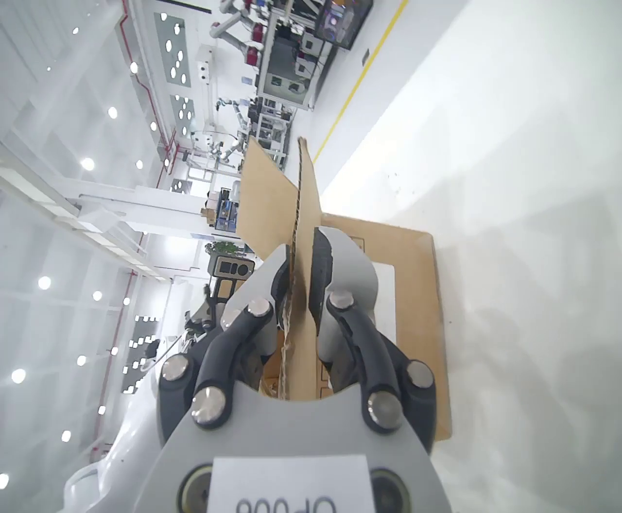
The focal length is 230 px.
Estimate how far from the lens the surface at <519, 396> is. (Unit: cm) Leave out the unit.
17.1

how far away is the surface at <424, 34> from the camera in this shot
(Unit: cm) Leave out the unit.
122.9

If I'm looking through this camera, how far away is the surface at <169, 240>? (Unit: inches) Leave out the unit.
257.3

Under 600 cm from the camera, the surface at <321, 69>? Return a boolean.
True

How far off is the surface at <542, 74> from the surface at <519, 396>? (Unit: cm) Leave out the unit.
27.7

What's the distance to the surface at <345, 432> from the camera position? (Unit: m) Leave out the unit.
0.053

